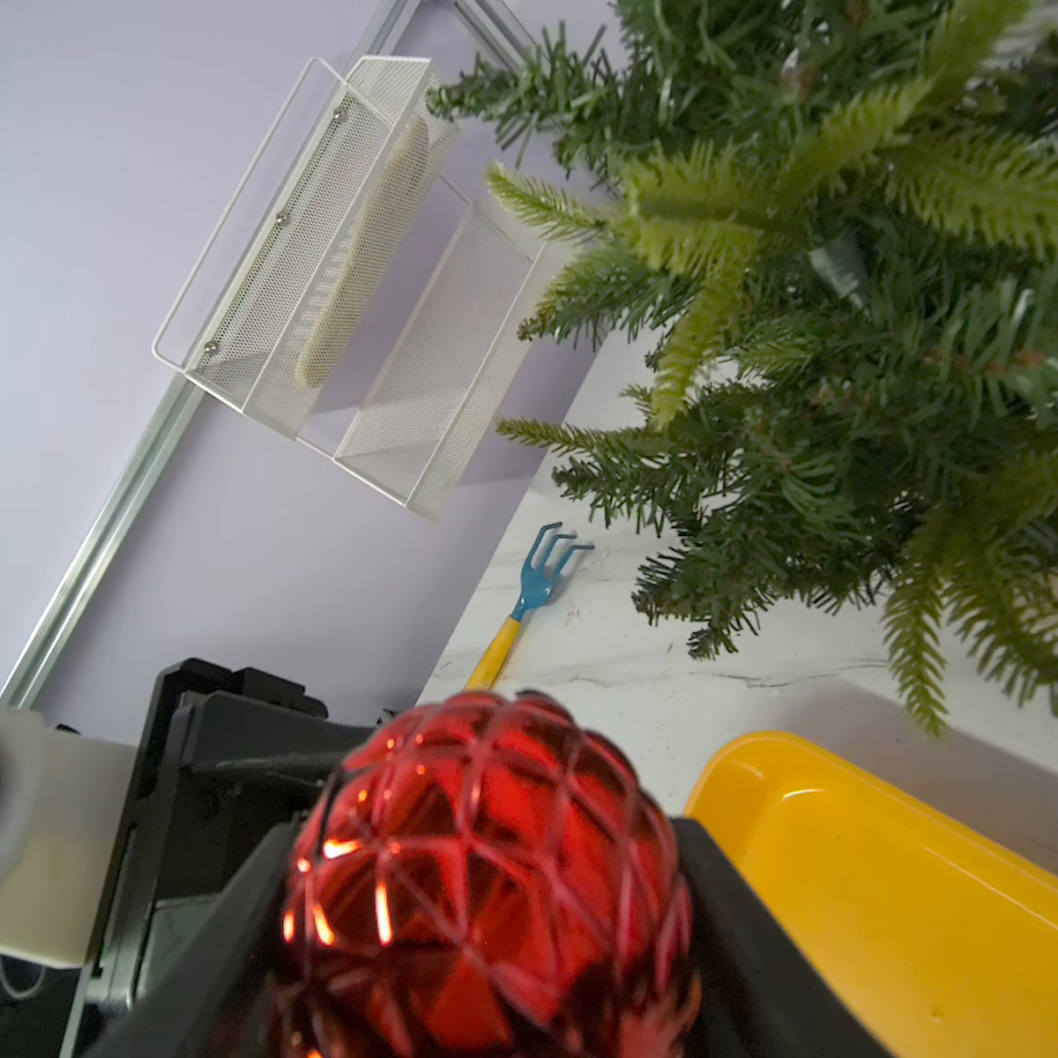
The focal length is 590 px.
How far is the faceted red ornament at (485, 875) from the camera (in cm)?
6.9
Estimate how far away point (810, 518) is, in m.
0.182
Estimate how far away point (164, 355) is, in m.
0.582
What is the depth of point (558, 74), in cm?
15.9
